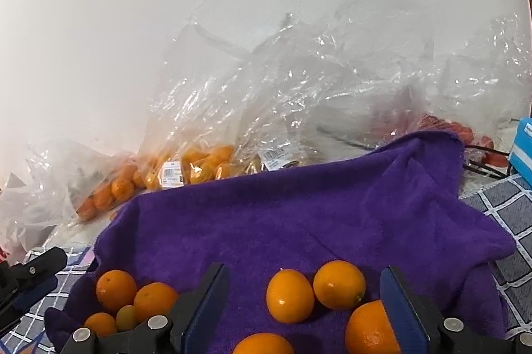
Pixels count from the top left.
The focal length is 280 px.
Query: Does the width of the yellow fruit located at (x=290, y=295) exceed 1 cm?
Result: yes
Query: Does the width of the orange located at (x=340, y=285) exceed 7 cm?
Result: no
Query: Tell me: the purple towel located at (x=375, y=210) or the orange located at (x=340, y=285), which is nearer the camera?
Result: I'd say the orange.
